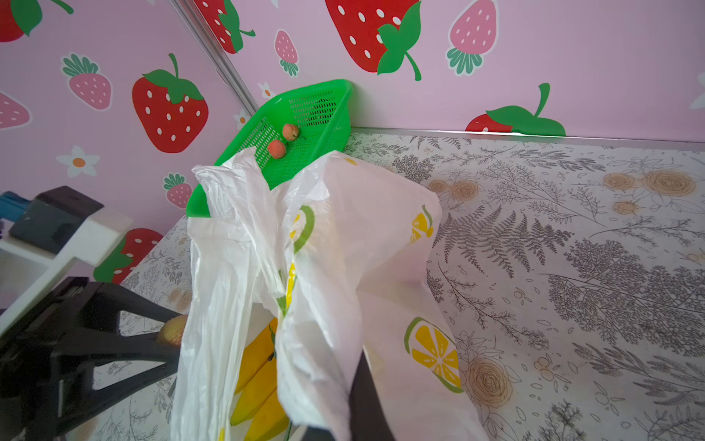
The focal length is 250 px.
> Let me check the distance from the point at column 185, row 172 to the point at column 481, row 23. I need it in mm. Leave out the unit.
749
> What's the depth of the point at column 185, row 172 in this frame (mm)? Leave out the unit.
697
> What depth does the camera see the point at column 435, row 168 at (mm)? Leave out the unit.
427
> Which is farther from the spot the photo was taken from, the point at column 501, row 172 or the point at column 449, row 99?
point at column 449, row 99
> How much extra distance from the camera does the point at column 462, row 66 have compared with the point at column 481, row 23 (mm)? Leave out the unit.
53
